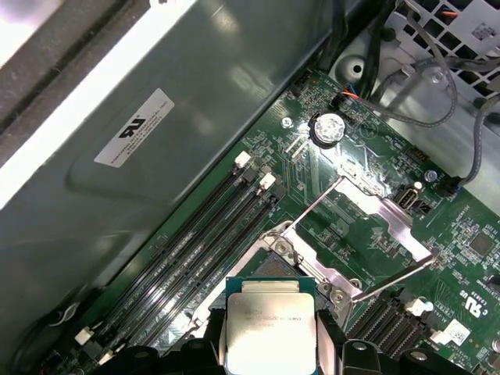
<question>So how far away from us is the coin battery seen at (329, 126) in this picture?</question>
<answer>20.2 cm</answer>
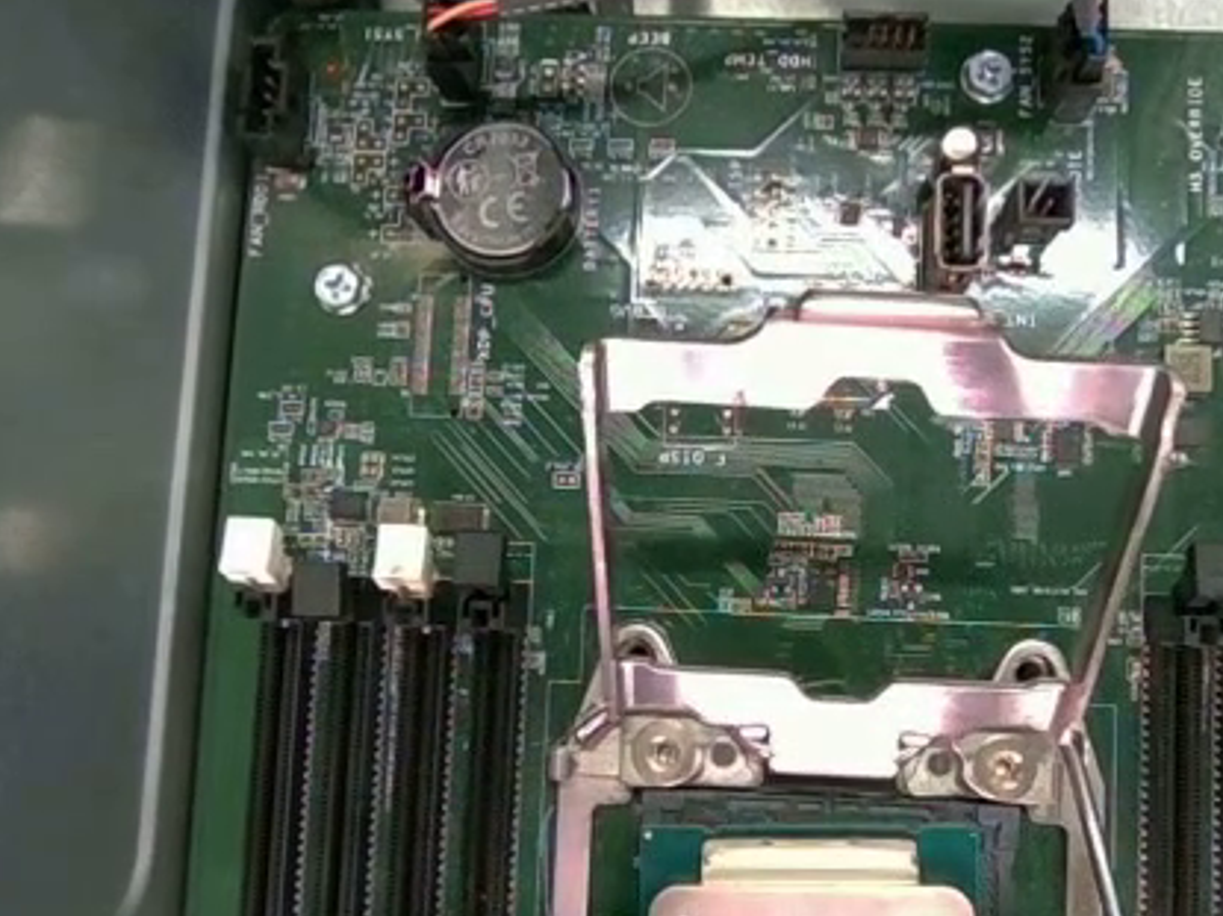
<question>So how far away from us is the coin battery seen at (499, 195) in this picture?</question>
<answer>16.7 cm</answer>
